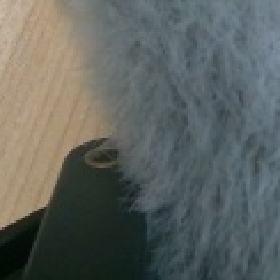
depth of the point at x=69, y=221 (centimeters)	7.0
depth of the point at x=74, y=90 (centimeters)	11.7
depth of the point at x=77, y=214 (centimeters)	7.1
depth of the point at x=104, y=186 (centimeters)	7.7
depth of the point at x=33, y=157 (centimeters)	11.4
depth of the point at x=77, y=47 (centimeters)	11.9
